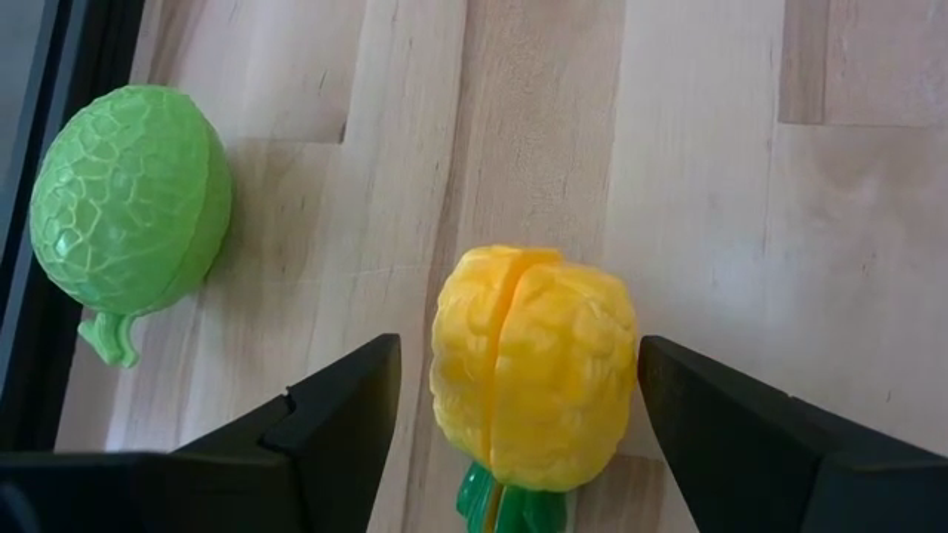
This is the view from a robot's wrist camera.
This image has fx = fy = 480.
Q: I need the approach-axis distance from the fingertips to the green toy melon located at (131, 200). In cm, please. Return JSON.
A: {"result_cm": 2.9}
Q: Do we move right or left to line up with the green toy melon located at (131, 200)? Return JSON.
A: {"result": "left"}
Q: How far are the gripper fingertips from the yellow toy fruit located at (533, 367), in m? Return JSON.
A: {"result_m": 0.012}
